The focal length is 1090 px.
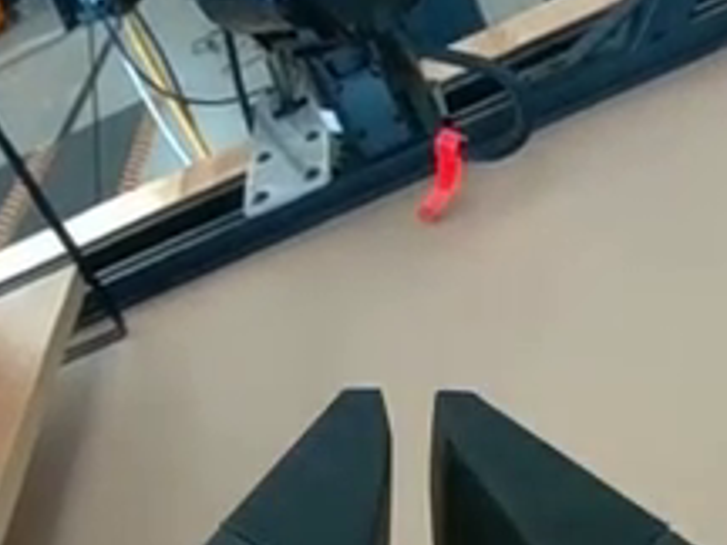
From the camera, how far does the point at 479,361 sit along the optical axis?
41.4 cm

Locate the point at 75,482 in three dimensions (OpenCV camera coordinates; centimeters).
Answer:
(-12.5, 9.1, 46.8)

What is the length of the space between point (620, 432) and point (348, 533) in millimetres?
289

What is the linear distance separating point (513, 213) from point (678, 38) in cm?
13.3

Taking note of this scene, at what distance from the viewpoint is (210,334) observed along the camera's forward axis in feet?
1.751

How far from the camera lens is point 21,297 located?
54.7cm

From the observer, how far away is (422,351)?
438 mm

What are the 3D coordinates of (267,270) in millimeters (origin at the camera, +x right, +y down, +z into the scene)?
(-51, -1, 565)

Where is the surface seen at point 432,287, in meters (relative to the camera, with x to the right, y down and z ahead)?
(0.029, 0.006, 0.477)

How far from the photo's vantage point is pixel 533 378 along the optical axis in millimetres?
391

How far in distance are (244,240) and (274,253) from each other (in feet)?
0.058

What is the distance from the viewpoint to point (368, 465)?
0.279 ft

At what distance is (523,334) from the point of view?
1.367 feet

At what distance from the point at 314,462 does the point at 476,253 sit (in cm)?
40.4

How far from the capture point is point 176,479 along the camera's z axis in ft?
1.431

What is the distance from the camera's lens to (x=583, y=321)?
0.405m

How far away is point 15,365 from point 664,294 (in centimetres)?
28.2
